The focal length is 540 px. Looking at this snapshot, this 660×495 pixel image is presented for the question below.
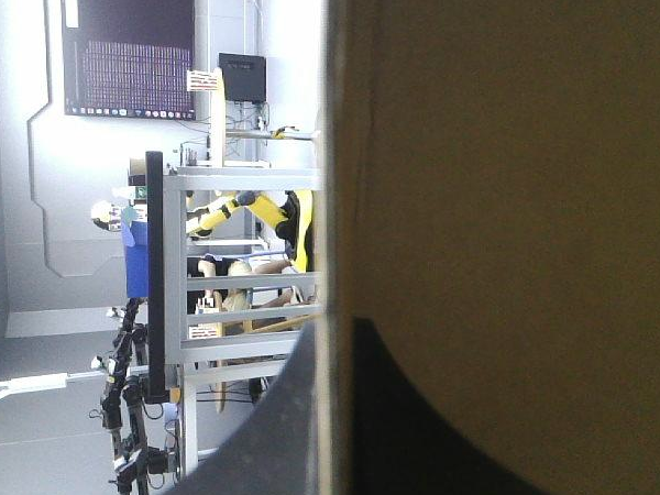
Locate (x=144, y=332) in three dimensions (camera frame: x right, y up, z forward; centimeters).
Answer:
(-81.1, -37.2, 242.7)

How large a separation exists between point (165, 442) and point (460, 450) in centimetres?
287.6

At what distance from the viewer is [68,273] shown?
6.08 meters

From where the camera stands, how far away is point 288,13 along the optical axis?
510.0 cm

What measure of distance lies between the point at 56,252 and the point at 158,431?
4058 millimetres

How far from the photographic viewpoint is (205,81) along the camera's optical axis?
3421 mm

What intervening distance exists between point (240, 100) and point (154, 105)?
930 mm

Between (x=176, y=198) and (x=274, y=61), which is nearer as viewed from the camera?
(x=176, y=198)

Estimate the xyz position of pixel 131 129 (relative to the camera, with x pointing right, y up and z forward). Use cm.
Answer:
(-216.3, 129.4, 591.9)

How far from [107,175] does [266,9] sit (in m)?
2.51

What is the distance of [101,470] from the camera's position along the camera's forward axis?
13.305ft

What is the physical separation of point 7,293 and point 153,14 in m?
3.35

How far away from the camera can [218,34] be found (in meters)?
5.95

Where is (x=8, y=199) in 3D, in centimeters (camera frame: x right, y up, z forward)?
(-334.3, 50.4, 572.7)

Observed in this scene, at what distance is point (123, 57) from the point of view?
5.75m

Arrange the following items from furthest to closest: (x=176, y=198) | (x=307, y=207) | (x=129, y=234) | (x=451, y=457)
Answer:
(x=307, y=207) > (x=129, y=234) > (x=176, y=198) > (x=451, y=457)

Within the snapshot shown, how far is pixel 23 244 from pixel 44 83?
171.6 cm

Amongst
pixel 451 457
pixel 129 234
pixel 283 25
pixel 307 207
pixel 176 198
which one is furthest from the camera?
pixel 283 25

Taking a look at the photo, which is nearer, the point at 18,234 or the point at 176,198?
the point at 176,198

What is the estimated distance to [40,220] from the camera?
586.0 centimetres

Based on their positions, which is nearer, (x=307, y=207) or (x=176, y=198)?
(x=176, y=198)

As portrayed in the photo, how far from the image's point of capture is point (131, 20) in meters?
5.68

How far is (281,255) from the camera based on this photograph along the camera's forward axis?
4849 mm
